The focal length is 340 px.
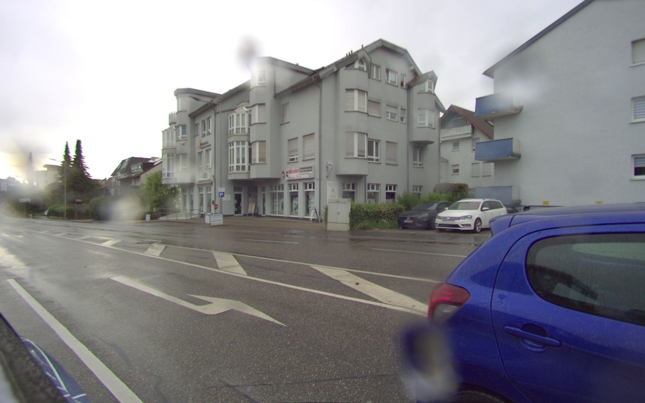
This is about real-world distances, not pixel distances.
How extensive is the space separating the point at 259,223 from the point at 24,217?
81.8 metres

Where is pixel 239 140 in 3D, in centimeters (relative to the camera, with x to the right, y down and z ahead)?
(-633, -472, 2715)

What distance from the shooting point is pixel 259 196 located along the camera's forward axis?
29063 mm

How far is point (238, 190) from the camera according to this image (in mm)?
29730

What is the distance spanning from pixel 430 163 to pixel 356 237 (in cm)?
1816

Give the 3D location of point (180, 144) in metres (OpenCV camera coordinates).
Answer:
(-13.35, -5.27, 32.78)

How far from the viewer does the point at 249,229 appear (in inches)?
762

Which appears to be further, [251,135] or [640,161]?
[251,135]

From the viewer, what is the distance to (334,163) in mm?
22579

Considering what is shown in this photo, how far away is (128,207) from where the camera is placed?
43.9 m

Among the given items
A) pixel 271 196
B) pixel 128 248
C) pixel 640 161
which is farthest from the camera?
pixel 271 196

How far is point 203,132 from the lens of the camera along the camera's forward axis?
31.4m

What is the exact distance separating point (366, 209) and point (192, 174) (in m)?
21.6

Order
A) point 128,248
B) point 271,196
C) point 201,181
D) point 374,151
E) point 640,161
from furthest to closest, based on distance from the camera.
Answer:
point 201,181 → point 271,196 → point 374,151 → point 640,161 → point 128,248

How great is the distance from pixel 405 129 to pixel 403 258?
20.4 meters

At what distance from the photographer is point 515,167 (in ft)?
64.7

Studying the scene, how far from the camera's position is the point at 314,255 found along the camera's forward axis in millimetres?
9379

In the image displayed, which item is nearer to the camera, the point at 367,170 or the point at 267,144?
the point at 367,170

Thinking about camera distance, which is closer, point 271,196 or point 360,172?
point 360,172

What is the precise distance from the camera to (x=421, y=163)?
94.3 ft

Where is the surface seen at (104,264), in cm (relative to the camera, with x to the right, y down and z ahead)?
(-552, 161, 869)

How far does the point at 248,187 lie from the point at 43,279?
23.3 m

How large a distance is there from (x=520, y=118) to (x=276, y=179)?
16.9 meters
